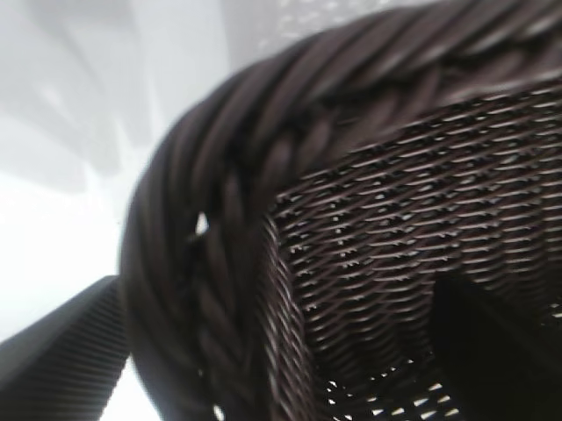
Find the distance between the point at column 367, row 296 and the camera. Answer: Looks like 21.9 cm.
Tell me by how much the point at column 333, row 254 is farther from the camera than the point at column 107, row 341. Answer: Looks like 11.3 cm.
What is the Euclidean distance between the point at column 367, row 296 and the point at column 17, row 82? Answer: I get 17.0 cm.
